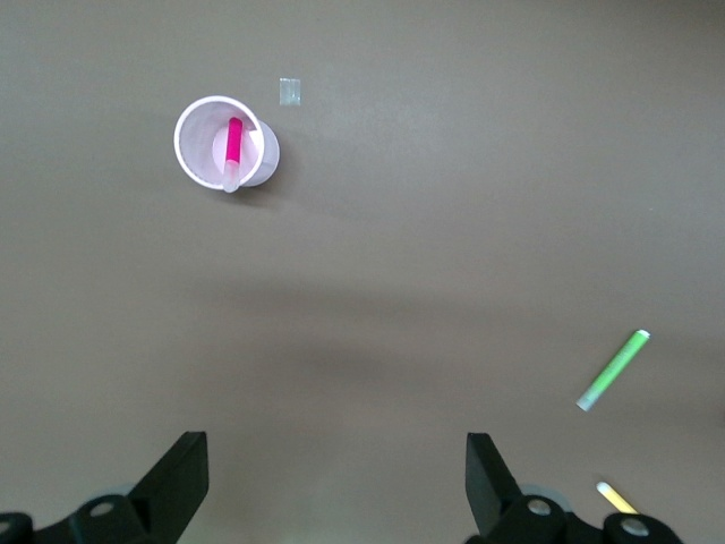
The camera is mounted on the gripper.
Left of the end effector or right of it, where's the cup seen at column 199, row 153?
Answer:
Going by the photo, left.
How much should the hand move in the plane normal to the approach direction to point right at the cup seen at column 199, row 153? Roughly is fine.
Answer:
Move the gripper 18 cm left and 17 cm up.
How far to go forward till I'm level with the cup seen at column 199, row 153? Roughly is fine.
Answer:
Roughly 35 cm ahead of the tips.
